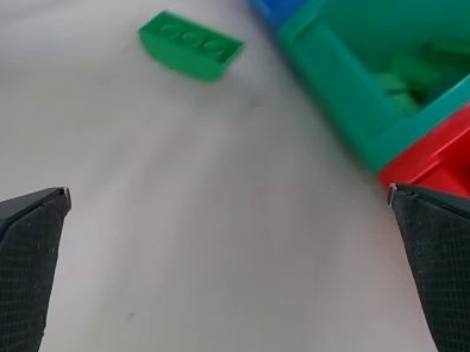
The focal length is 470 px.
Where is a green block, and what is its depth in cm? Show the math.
Pixel: (199, 51)
Endpoints: (140, 28), (227, 63)
Size in the image = sqrt((227 - 140)^2 + (63 - 28)^2) = 94 px
Actual size: about 5.8 cm
Depth = focal length * actual size / size in the image = 470 * 5.8 / 94 = 29.0 cm
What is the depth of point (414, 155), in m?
0.21
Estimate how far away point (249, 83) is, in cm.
31.7
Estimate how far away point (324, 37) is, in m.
0.27
